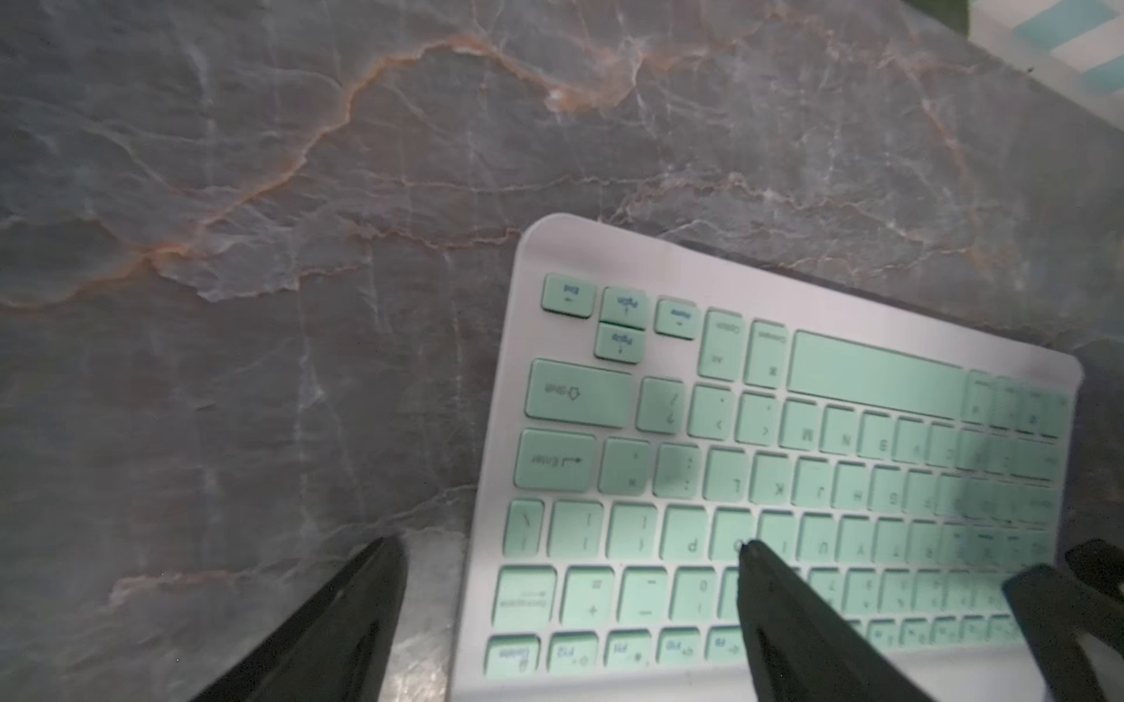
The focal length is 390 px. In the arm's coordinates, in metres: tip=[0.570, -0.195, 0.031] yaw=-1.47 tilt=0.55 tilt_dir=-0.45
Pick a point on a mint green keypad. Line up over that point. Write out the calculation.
Mint green keypad: at (712, 401)
Where the gripper would land: (551, 534)
Error right in the image ≈ 0.052 m
Error up in the image ≈ 0.032 m
Image right, in the arm's axes = (cos(yaw), sin(yaw)) = (cos(-1.47), sin(-1.47)) = (0.101, -0.995)
Image up, in the arm's axes = (-sin(yaw), cos(yaw)) = (0.995, 0.101)
Move = error right · image right + error up · image up = 0.052 · (0.101, -0.995) + 0.032 · (0.995, 0.101) = (0.037, -0.049) m
New position = tip + move = (0.570, -0.195) + (0.037, -0.049) = (0.607, -0.244) m
Distance to move = √(0.037² + (-0.049)²) = 0.061 m
Lined up before moving (within 0.02 m)? 0.061 ≥ 0.02, so no
